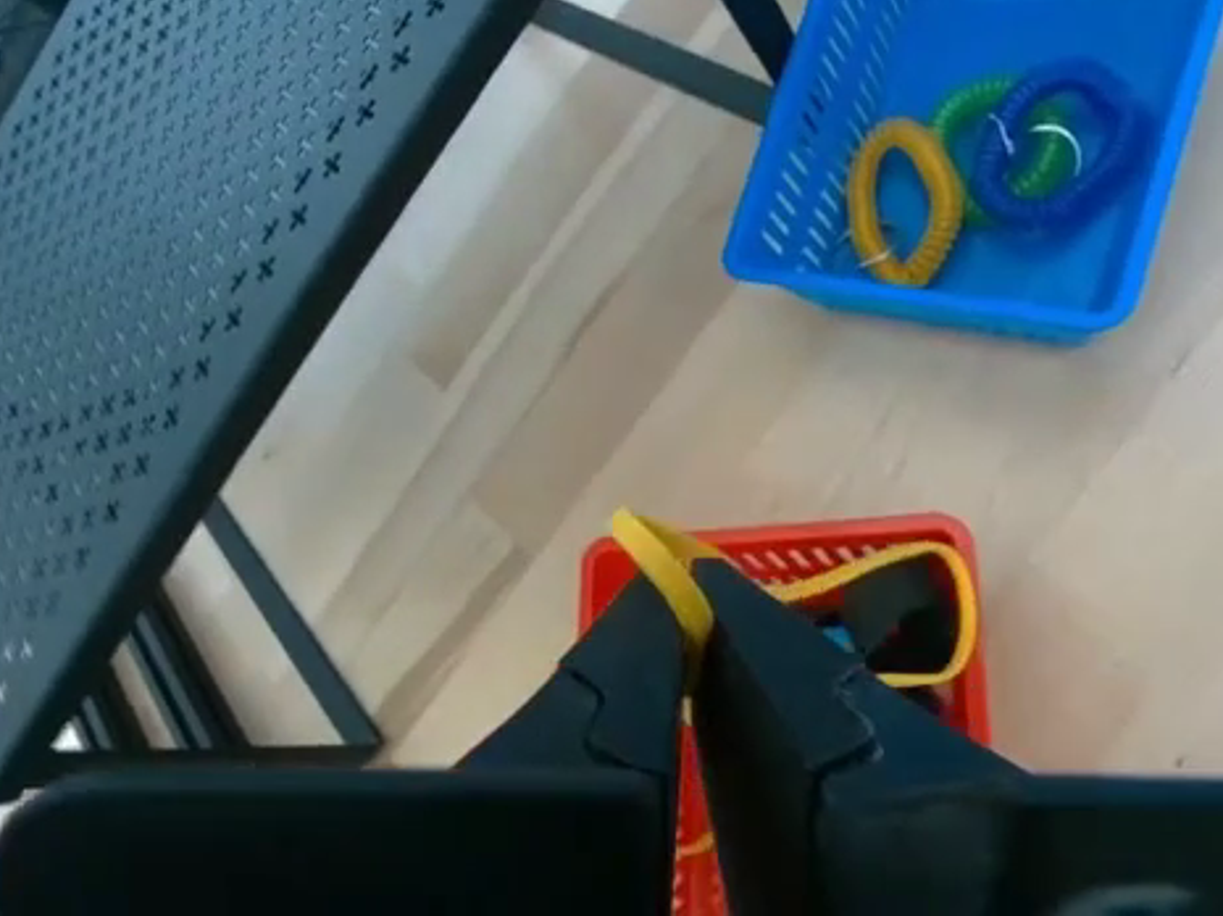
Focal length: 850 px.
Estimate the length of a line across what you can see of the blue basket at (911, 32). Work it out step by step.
Actual size: about 11.6 cm
Edge pixels: (790, 66), (1171, 179)
Size in the image = sqrt((1171 - 790)^2 + (179 - 66)^2) = 397 px
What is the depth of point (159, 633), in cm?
43.3
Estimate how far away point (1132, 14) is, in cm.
27.4
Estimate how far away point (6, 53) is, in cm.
278.8
